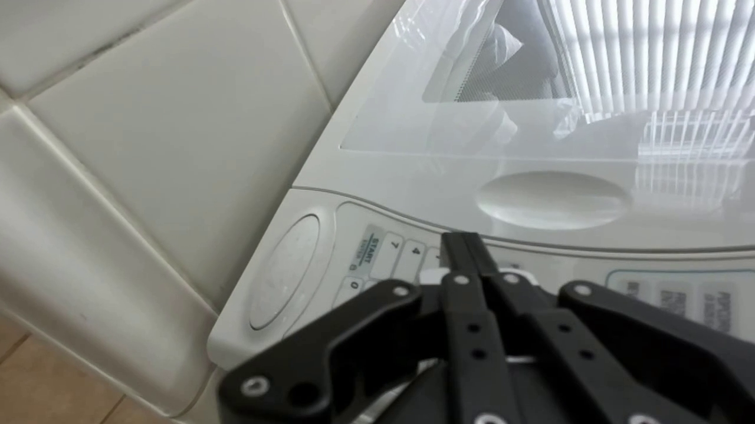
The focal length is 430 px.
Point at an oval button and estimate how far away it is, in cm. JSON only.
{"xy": [276, 281], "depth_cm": 21.4}
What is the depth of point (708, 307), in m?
0.144
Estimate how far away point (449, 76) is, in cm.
27.3
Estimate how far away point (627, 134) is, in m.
0.194
